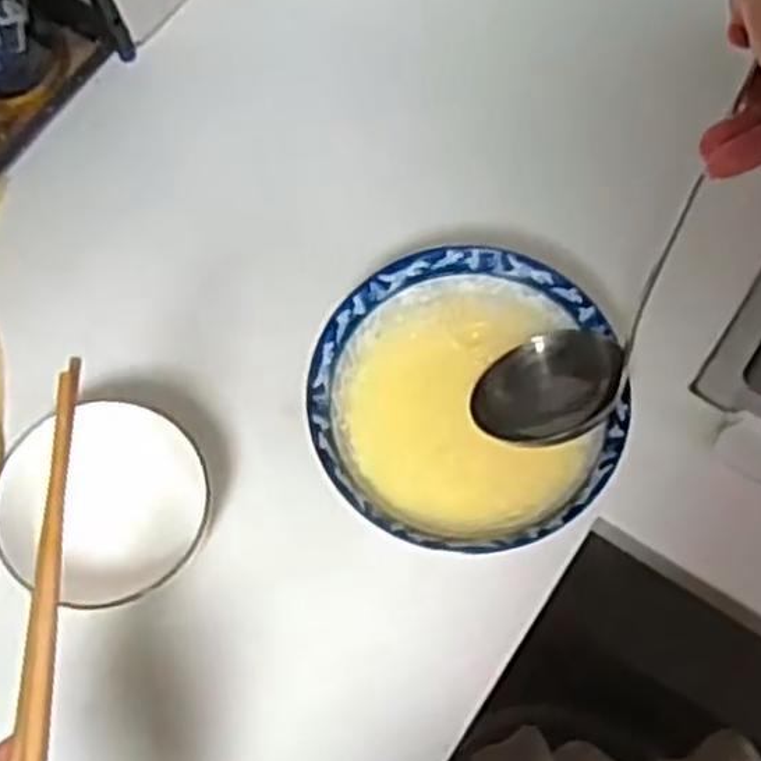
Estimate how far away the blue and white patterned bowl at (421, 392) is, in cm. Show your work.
Opposite edges: (304, 398), (629, 398)
True size ≈ 19.5 cm
Apparent size = 629 - 304 = 325 px
Focal length ≈ 1010 px
Depth = focal length · true size / apparent size = 1010 · 19.5 / 325 = 60.6 cm
